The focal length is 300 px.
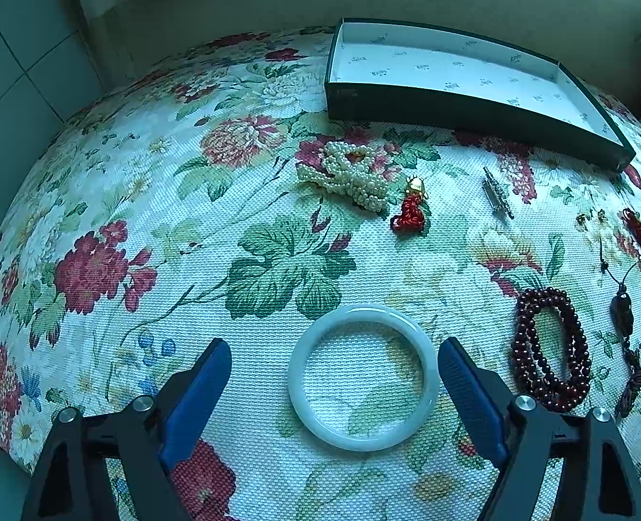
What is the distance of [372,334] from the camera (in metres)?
0.142

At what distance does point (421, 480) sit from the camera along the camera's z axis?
10.4 centimetres

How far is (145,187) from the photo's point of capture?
0.207 metres

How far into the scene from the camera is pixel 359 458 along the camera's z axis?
0.113 m

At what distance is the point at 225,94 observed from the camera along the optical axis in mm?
266

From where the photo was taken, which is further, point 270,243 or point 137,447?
point 270,243

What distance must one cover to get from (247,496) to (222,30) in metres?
0.673

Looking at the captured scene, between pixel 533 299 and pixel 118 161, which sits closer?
pixel 533 299

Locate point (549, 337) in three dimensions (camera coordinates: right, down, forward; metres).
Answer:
(0.130, 0.044, 0.129)

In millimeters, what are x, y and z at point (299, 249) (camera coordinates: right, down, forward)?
(-12, -6, 168)

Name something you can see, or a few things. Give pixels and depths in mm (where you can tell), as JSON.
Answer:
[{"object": "dark red bead strand", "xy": [551, 349]}, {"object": "empty dark green box", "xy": [481, 112], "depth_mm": 190}, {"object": "cord", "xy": [623, 312]}, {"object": "red-cord gold charm", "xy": [413, 209]}, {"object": "silver clip", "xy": [497, 193], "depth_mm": 167}, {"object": "white jade bangle", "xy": [363, 376]}]

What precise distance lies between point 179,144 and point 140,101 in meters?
0.165

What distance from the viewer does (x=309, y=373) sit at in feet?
0.442

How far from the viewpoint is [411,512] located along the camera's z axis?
0.316ft

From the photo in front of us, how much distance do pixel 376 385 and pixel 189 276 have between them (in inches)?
4.74

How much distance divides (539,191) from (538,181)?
0.039 ft

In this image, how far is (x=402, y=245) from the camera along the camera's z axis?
16.5 centimetres

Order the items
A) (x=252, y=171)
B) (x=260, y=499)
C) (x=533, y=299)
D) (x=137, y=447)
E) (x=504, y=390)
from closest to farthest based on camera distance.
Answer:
(x=137, y=447) < (x=504, y=390) < (x=260, y=499) < (x=533, y=299) < (x=252, y=171)
